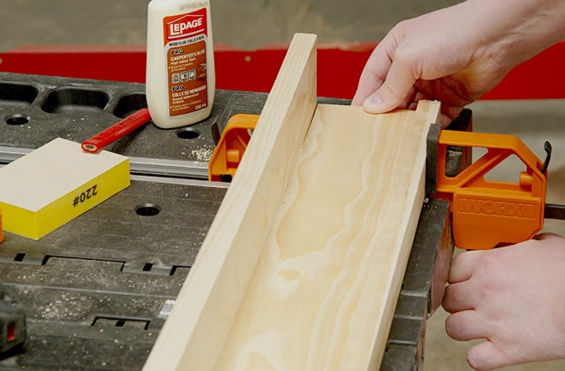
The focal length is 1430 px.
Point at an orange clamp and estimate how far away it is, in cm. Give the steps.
Location: (490, 197)
Edge pixels: (465, 132), (514, 243)
Size in the image = √((514 - 465)² + (243 - 132)²) = 121 px
Physical size ≈ 10.2 cm
Distance from the camera = focal length × physical size / size in the image = 1430 × 10.2 / 121 = 120.5 cm
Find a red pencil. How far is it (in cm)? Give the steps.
Location: (116, 131)
Edge pixels: (83, 150), (148, 113)
Size in the image = √((148 - 83)² + (150 - 113)²) = 75 px
Physical size ≈ 6.7 cm
Distance from the camera = focal length × physical size / size in the image = 1430 × 6.7 / 75 = 127.7 cm
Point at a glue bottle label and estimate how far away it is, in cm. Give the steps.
Location: (186, 62)
Edge pixels: (186, 13), (186, 113)
Size in the image = 113 - 13 = 100 px
Physical size ≈ 9.1 cm
Distance from the camera = focal length × physical size / size in the image = 1430 × 9.1 / 100 = 130.1 cm
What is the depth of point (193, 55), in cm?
130.8
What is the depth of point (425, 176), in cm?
119.3
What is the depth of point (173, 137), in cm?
131.3
